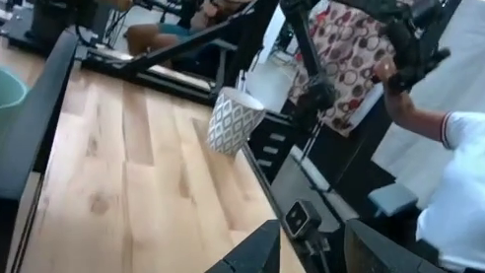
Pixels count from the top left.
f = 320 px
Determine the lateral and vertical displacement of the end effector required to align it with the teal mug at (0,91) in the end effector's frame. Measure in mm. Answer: Left 213mm; up 38mm
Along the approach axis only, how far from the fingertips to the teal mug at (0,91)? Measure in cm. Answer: 13.2cm
